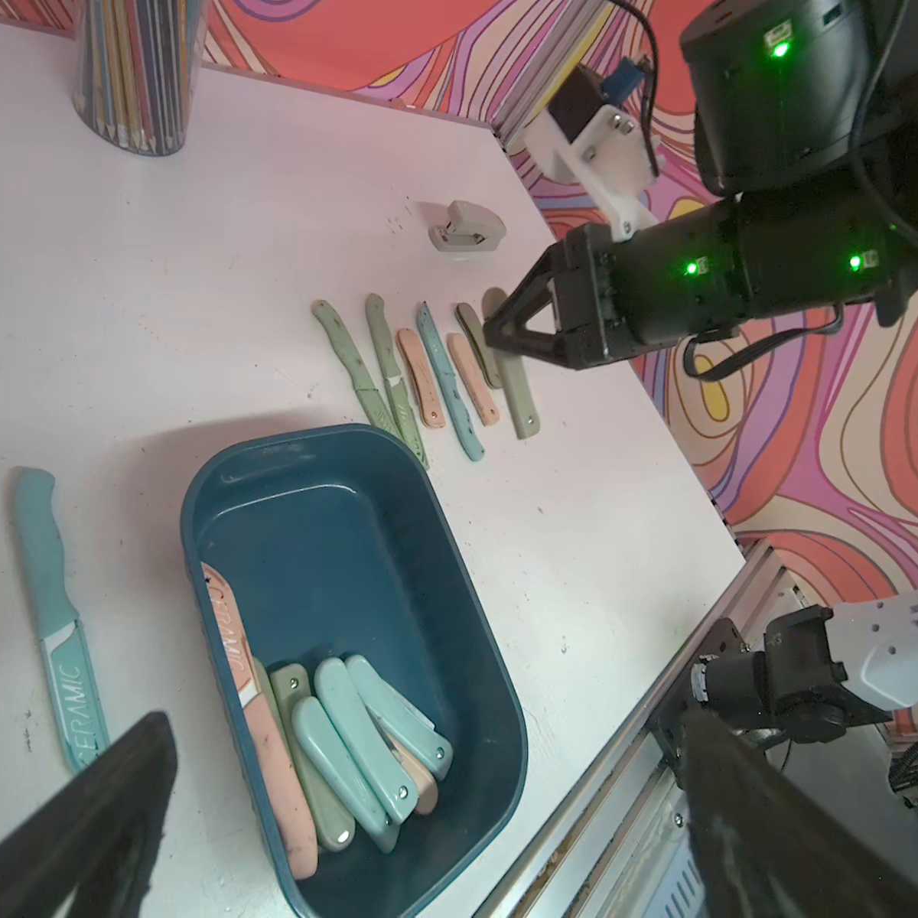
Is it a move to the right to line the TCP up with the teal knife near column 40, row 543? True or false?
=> False.
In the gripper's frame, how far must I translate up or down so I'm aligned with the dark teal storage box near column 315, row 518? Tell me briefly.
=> It's 115mm down.
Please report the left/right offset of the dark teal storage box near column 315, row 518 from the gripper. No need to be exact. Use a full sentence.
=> For the fingers to line up with the dark teal storage box, the hand should shift 75mm left.
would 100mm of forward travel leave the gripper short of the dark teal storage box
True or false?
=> True.
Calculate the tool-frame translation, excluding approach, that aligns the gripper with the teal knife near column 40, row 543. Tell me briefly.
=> The gripper should go 205mm left and 77mm down.
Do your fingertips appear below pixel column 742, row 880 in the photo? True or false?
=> False.
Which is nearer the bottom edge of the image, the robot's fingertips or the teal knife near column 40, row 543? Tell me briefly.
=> The robot's fingertips are nearer the bottom of the image than the teal knife near column 40, row 543.
